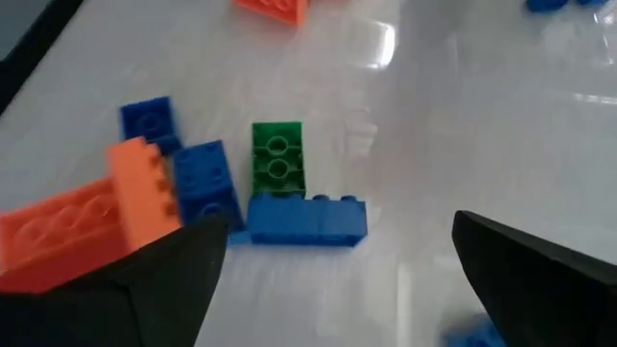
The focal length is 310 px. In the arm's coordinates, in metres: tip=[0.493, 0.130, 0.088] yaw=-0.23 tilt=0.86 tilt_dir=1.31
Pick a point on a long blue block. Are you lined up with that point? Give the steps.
Long blue block: at (308, 221)
Going straight down, the gripper lands at: (319, 273)
Gap right in the image ≈ -0.008 m
Gap up in the image ≈ 0.022 m
Image right, in the arm's axes = (cos(yaw), sin(yaw)) = (cos(-0.23), sin(-0.23)) = (0.974, -0.228)
Image up, in the arm's axes = (-sin(yaw), cos(yaw)) = (0.228, 0.974)
Move = gap right × image right + gap up × image up = -0.008 × (0.974, -0.228) + 0.022 × (0.228, 0.974) = (-0.003, 0.023) m
Target = tip + move = (0.493, 0.130) + (-0.003, 0.023) = (0.490, 0.153) m
Length of the move = √((-0.003)² + 0.023²) = 0.023 m
Lined up (within 0.02 m)? 0.023 ≥ 0.02, so no
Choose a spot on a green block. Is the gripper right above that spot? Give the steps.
Green block: at (277, 159)
Going straight down, the gripper lands at: (319, 273)
Gap right in the image ≈ -0.028 m
Gap up in the image ≈ 0.062 m
Image right, in the arm's axes = (cos(yaw), sin(yaw)) = (cos(-0.23), sin(-0.23)) = (0.974, -0.228)
Image up, in the arm's axes = (-sin(yaw), cos(yaw)) = (0.228, 0.974)
Move = gap right × image right + gap up × image up = -0.028 × (0.974, -0.228) + 0.062 × (0.228, 0.974) = (-0.013, 0.067) m
Target = tip + move = (0.493, 0.130) + (-0.013, 0.067) = (0.480, 0.197) m
Length of the move = √((-0.013)² + 0.067²) = 0.068 m
Lined up (within 0.02 m)? 0.068 ≥ 0.02, so no
